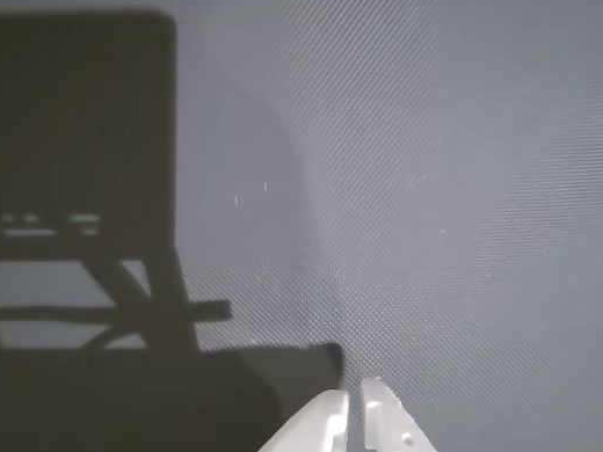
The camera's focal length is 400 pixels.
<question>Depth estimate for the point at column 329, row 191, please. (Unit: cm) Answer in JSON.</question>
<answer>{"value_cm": 11.6}</answer>
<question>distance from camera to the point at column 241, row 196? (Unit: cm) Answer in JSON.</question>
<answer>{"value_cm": 11.4}</answer>
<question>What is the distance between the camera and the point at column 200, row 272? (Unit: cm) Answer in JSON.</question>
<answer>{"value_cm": 11.4}</answer>
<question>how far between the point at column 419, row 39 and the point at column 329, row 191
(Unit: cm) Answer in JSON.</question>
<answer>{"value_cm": 4.8}</answer>
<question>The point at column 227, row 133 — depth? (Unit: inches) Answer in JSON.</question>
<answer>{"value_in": 4.4}</answer>
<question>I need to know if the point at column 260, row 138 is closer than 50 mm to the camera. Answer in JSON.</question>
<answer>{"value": false}</answer>
